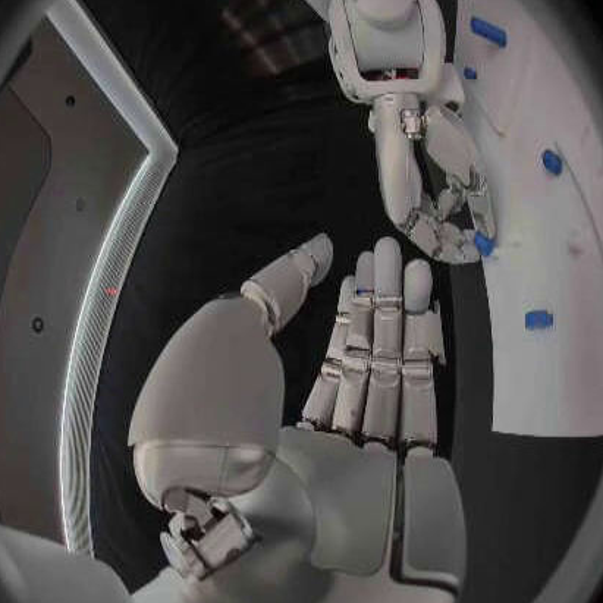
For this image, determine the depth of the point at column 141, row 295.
Around 90.2 centimetres.

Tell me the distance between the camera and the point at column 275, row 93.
Around 102.2 centimetres.

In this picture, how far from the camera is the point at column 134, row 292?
Around 93.3 centimetres.

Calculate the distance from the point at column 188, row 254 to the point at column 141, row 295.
Around 37.4 centimetres.

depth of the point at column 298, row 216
Around 77.0 centimetres.

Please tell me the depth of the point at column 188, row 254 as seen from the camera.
Around 88.1 centimetres.

